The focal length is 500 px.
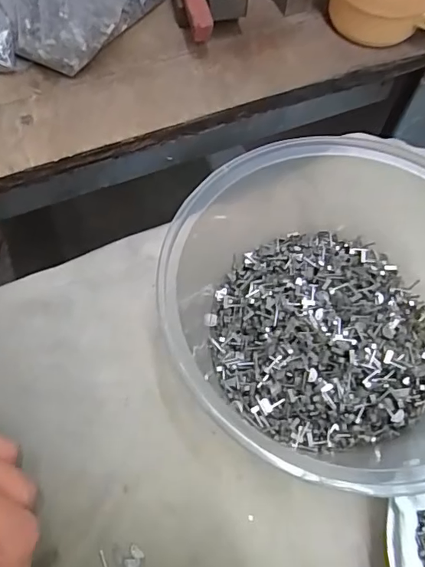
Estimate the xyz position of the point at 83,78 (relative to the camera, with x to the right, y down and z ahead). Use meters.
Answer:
(-0.078, -0.123, 0.290)

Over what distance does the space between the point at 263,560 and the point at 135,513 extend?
5.5cm

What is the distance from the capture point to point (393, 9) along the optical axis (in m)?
0.276

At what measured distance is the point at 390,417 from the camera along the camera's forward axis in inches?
8.73

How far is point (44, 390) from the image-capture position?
239 millimetres

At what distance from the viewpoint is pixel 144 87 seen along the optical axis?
0.963ft

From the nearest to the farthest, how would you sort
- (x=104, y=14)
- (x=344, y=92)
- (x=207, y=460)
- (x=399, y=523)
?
(x=399, y=523) → (x=207, y=460) → (x=104, y=14) → (x=344, y=92)

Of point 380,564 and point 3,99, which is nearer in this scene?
point 380,564

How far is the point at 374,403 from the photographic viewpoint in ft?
0.732

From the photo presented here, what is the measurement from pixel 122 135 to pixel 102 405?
14.3 centimetres

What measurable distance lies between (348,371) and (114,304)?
0.118 m

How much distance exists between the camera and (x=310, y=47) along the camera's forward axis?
30.6cm

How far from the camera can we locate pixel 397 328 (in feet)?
0.764

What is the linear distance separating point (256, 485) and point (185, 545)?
0.038 m

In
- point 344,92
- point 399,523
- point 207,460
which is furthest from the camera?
point 344,92

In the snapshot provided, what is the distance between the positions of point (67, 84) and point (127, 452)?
0.692 feet

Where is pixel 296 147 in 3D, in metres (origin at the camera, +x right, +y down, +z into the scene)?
(0.037, -0.060, 0.217)

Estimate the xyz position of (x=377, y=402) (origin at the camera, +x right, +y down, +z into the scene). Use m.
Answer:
(0.071, 0.051, 0.223)

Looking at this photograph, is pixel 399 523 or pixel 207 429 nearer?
pixel 399 523

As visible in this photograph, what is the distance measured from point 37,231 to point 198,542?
308mm

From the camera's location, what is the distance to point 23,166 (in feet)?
0.868

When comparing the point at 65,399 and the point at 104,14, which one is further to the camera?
the point at 104,14

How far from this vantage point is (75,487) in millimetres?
222
